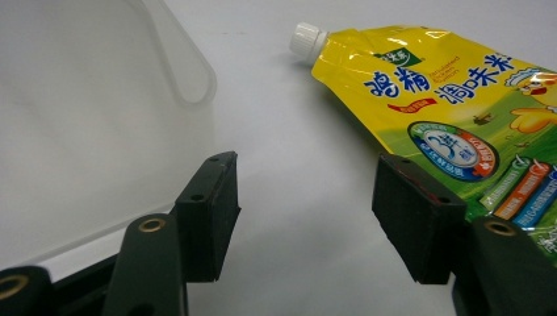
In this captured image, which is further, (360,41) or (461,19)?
(461,19)

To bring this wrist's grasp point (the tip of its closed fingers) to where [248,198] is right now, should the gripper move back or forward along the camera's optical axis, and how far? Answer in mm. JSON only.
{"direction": "forward", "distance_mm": 20}

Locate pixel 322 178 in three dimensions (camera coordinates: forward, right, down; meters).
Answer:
(0.142, 0.022, 0.010)

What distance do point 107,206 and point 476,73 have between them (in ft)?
0.737

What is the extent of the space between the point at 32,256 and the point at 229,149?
0.095 meters

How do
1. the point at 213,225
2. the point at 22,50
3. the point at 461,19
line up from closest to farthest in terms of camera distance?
the point at 213,225, the point at 22,50, the point at 461,19

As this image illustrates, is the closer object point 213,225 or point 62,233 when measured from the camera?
point 213,225

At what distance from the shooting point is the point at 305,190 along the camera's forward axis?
0.452 ft

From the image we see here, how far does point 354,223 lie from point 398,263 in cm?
2.4

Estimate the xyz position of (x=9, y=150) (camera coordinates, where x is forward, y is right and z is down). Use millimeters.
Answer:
(144, -137, -4)

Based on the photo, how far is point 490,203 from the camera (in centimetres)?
12.2

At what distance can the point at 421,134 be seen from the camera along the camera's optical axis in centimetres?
14.2

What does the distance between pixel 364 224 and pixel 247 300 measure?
0.059 metres

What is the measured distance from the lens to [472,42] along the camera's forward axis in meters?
0.198

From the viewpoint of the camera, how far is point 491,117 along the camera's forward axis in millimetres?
153

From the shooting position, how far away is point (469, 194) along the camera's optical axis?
0.408 feet

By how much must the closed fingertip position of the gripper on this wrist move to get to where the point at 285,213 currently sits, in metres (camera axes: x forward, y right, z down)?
(0.016, -0.006, 0.018)

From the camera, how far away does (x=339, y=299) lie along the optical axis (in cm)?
10.7

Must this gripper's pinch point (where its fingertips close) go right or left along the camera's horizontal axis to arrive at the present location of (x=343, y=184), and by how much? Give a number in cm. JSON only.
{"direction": "right", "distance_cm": 2.2}

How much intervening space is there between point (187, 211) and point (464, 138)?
14.1cm

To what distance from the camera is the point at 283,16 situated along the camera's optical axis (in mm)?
251

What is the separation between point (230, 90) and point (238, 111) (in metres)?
0.021

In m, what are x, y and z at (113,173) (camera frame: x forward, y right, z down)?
(0.142, -0.083, 0.007)

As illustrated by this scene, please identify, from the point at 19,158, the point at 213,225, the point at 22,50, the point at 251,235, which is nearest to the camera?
the point at 213,225

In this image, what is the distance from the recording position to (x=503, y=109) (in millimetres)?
154

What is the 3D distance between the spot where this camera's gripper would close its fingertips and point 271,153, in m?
0.041
